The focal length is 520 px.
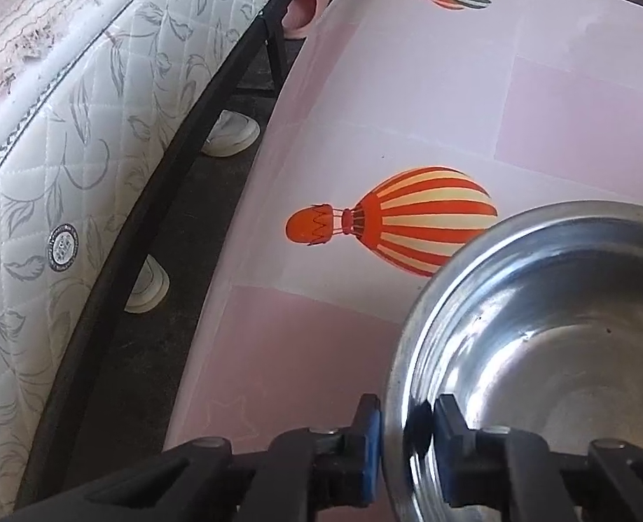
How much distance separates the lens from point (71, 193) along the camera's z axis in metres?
0.450

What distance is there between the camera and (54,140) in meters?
0.413

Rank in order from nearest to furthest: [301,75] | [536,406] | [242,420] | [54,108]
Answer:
[536,406] → [242,420] → [301,75] → [54,108]

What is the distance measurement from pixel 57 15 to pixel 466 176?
37.0 cm

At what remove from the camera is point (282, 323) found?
0.219 meters

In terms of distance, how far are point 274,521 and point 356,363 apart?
0.453ft

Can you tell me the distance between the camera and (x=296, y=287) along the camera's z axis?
22.7cm

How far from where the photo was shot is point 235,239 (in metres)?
0.258

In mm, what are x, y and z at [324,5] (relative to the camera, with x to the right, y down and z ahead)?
(-12, -631, 1185)

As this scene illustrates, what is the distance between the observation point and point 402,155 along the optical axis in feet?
0.857

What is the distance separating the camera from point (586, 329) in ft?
0.538

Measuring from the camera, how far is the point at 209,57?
2.092ft

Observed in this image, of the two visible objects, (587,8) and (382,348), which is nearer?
(382,348)

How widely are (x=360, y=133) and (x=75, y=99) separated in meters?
0.303

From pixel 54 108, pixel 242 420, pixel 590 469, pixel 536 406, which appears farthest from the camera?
pixel 54 108

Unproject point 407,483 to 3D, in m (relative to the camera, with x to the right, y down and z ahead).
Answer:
(0.021, 0.059, 0.127)

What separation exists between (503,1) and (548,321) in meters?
0.280

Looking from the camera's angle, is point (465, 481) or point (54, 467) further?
point (54, 467)

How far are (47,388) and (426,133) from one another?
413 millimetres

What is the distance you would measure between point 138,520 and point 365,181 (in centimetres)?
20.7

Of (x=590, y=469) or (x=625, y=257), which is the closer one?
(x=590, y=469)

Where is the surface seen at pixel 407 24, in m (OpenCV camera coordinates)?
(0.052, -0.159, 0.322)

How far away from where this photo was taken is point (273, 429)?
0.639ft
